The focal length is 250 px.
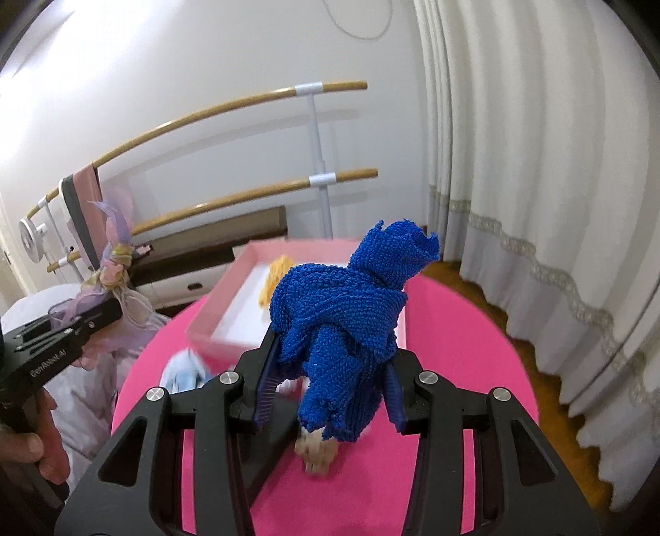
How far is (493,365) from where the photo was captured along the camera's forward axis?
271 millimetres

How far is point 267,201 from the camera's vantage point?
170.6 centimetres

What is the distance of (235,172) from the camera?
1.558m

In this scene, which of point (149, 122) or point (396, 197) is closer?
point (149, 122)

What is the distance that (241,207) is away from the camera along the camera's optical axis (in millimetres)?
1685

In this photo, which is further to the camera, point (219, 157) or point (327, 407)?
point (219, 157)

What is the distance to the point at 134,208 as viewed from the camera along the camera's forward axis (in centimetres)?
148.7

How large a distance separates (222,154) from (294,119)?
20.54 inches

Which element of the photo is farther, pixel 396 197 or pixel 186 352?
pixel 396 197

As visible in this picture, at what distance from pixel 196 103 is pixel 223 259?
1.058 m

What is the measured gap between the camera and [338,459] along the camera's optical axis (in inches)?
8.40

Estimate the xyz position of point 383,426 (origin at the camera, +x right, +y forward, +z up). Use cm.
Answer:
(6.5, 24.0, -18.3)

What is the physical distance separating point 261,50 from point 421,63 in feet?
3.769

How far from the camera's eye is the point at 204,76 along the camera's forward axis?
3.766 ft

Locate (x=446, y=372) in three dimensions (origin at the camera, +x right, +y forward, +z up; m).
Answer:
(0.157, 0.282, -0.140)

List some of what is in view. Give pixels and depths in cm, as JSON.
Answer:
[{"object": "light blue soft toy", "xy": [180, 371], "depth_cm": 25.2}, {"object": "blue knitted cloth", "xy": [347, 314], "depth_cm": 9.0}]

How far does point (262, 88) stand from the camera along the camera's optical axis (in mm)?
1293

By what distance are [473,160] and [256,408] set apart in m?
1.618
